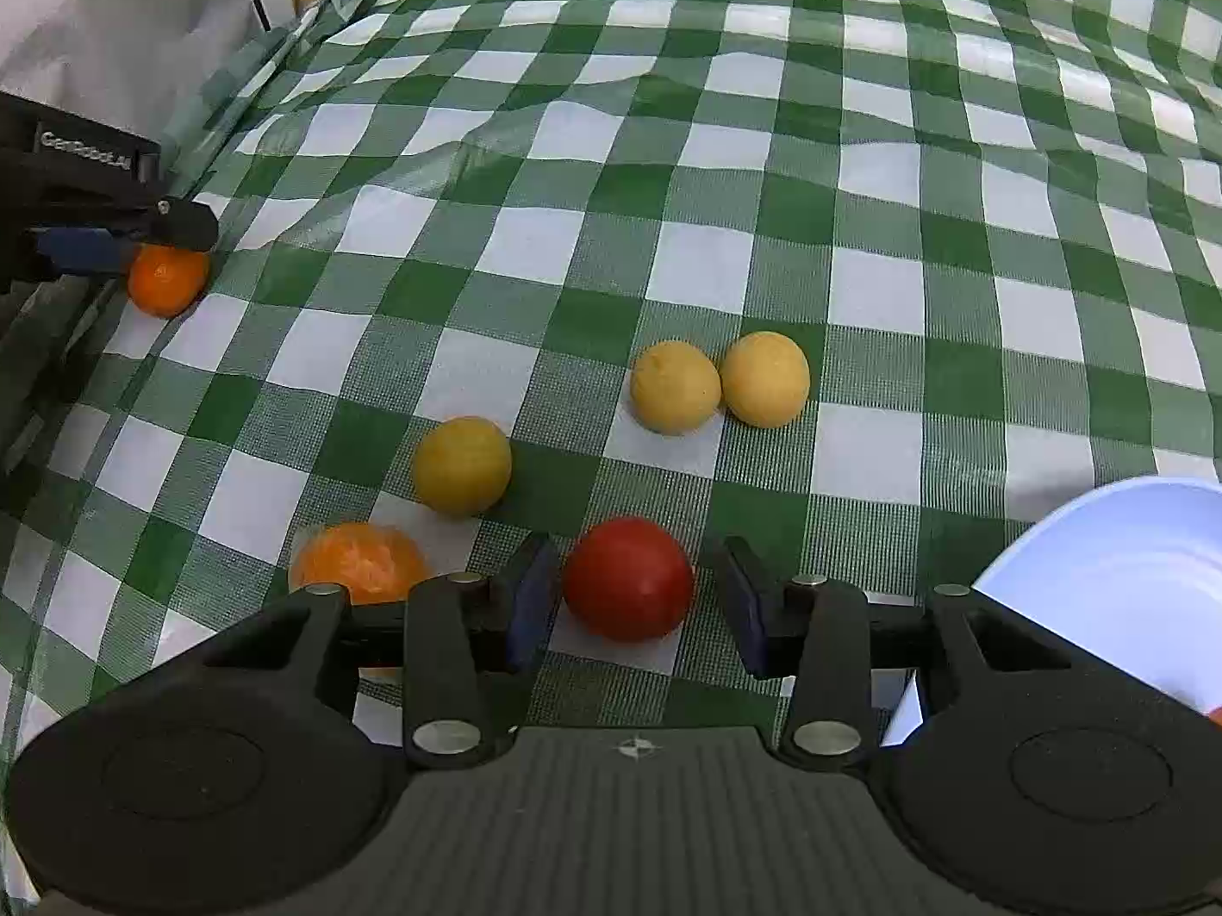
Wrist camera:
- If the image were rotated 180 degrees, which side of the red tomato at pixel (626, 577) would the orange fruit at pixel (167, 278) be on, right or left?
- right
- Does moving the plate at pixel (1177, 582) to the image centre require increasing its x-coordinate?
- no
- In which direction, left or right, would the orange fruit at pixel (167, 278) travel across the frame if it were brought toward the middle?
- right
